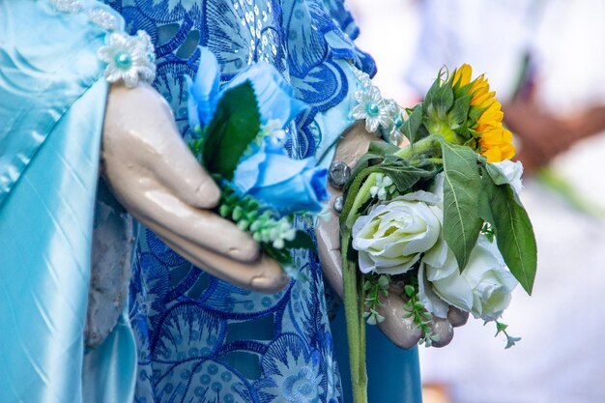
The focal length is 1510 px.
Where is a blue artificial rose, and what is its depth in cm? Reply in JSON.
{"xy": [262, 85], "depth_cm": 104.5}
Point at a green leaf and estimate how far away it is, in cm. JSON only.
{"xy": [461, 201], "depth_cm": 116.0}
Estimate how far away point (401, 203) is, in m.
1.21
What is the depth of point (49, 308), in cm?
103.4
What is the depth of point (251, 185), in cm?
101.4
